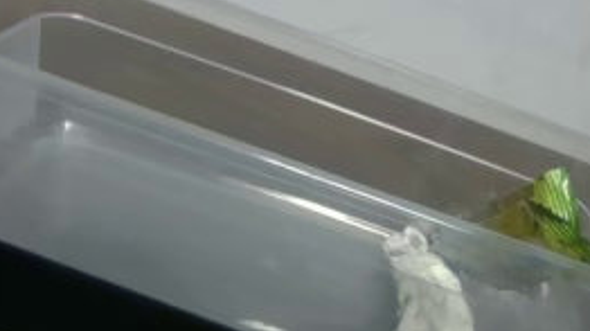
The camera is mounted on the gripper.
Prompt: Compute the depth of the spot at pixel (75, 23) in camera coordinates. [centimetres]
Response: 39.5 centimetres

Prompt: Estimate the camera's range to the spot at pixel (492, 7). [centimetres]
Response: 55.4 centimetres

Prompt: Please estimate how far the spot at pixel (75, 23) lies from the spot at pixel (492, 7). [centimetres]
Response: 31.0 centimetres

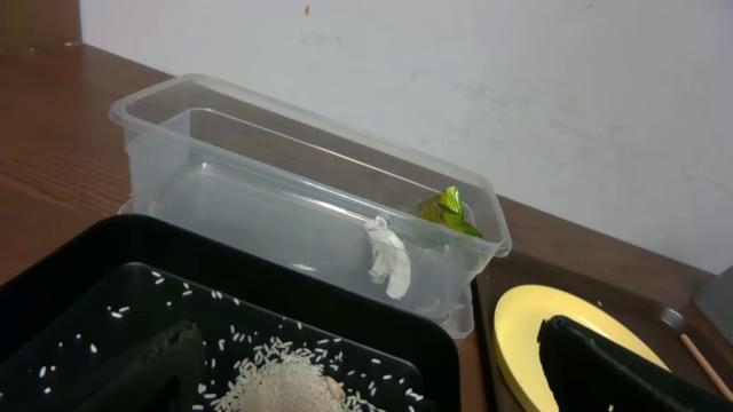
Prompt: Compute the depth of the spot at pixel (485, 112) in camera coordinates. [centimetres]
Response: 55.5 centimetres

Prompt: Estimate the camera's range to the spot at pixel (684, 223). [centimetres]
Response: 59.9 centimetres

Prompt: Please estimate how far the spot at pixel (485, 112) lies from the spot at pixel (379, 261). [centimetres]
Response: 35.7 centimetres

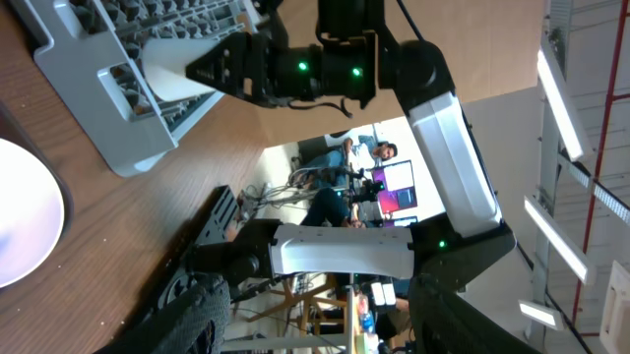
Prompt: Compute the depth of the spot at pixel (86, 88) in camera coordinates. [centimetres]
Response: 35.7 centimetres

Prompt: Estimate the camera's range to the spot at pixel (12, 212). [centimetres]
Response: 28.4 centimetres

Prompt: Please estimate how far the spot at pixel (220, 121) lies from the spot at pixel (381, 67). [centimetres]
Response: 49.8 centimetres

